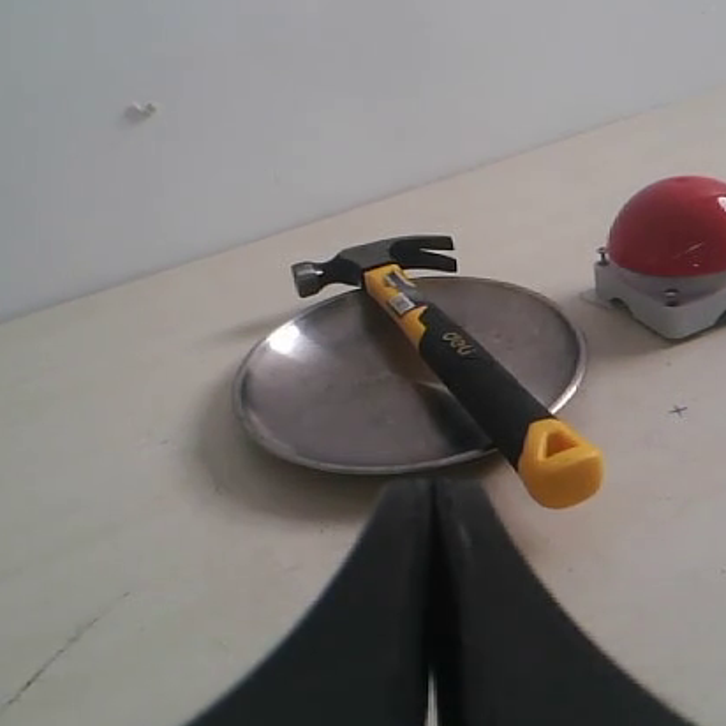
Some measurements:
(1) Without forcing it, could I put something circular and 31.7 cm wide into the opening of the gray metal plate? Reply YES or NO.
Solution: NO
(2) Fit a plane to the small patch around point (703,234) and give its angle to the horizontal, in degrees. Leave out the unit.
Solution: 48
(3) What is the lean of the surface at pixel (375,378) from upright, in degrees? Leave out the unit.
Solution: 88
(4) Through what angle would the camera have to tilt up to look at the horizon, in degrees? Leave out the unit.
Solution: 32
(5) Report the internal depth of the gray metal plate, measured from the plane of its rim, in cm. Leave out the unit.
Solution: 1.4
